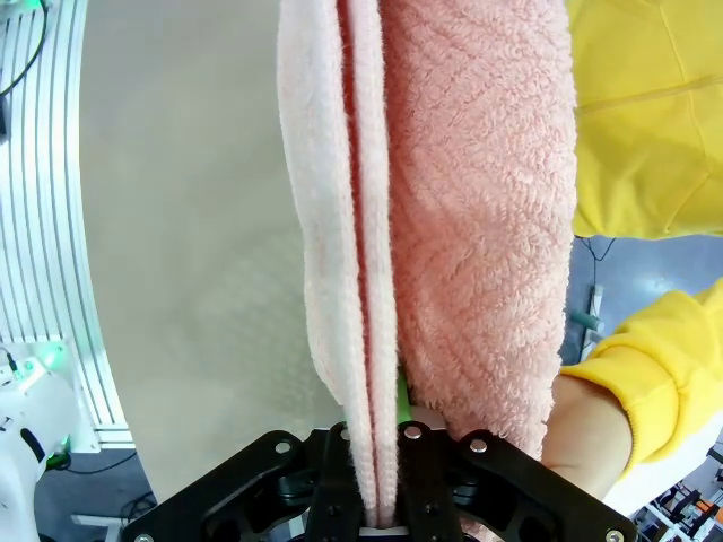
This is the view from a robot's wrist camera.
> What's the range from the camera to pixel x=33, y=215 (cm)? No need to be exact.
51 cm
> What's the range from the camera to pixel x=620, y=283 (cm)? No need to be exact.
187 cm
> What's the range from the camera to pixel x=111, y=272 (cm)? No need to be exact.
45 cm
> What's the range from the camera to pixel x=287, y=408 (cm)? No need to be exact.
56 cm
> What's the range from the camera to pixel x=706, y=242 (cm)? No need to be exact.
204 cm
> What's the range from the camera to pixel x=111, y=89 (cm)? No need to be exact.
40 cm
